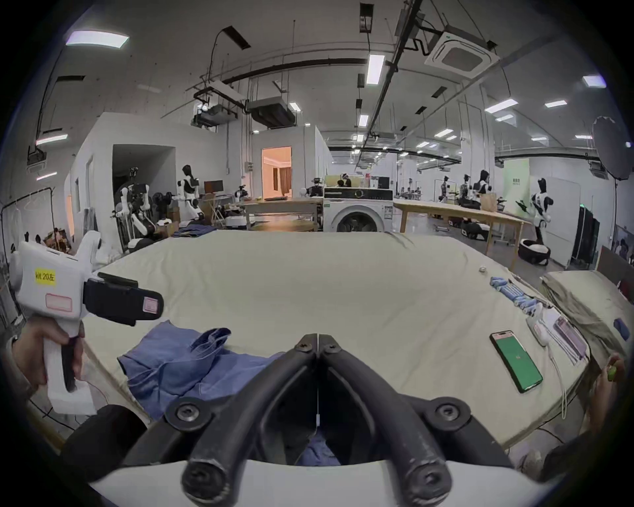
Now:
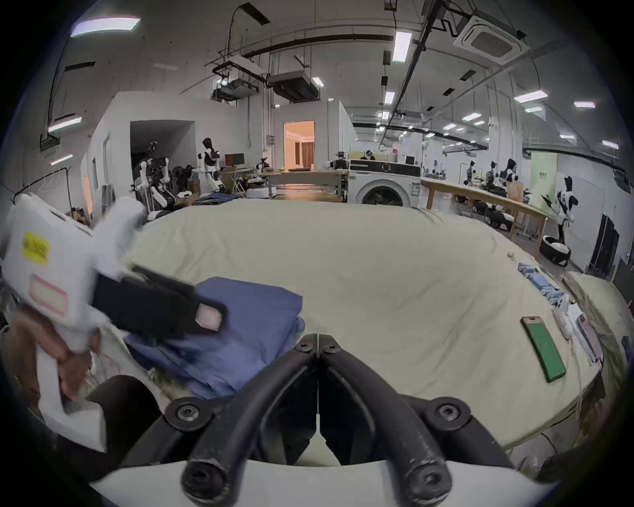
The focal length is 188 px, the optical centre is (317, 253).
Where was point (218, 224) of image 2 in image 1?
[197, 259]
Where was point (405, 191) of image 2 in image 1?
[379, 215]
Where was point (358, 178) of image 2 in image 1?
[332, 205]
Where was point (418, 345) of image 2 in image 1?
[385, 372]
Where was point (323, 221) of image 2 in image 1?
[298, 254]
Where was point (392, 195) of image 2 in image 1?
[367, 220]
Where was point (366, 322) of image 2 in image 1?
hidden
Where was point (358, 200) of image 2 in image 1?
[333, 227]
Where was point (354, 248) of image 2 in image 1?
[326, 280]
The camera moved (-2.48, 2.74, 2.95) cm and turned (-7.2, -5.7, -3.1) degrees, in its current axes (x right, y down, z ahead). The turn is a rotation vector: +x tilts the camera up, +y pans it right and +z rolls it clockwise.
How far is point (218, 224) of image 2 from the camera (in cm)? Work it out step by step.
Match in image 1: (197, 259)
Lens distortion: too large to triangulate
Depth by eye ≈ 69.2 cm
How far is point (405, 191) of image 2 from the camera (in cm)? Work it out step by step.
Match in image 1: (379, 215)
Lens distortion: too large to triangulate
Depth by eye ≈ 124.2 cm
